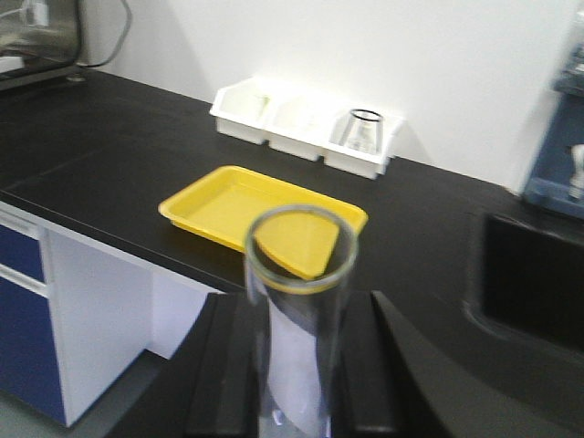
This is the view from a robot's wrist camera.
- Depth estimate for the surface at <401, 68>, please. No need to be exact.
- 47 in
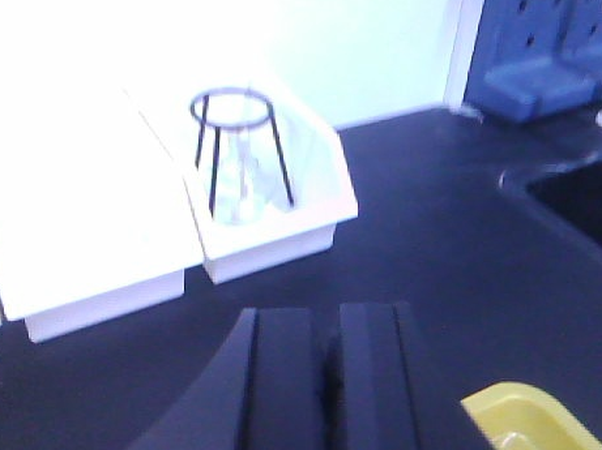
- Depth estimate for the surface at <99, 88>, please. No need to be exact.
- 26 in
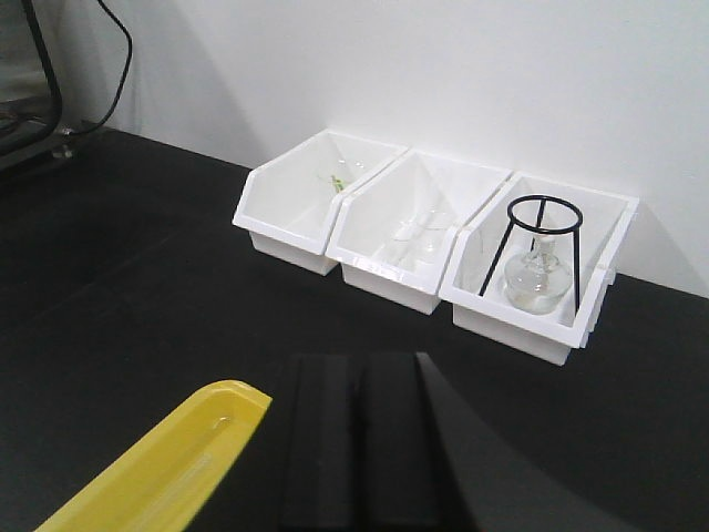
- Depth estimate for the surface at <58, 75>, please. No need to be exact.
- 40 in
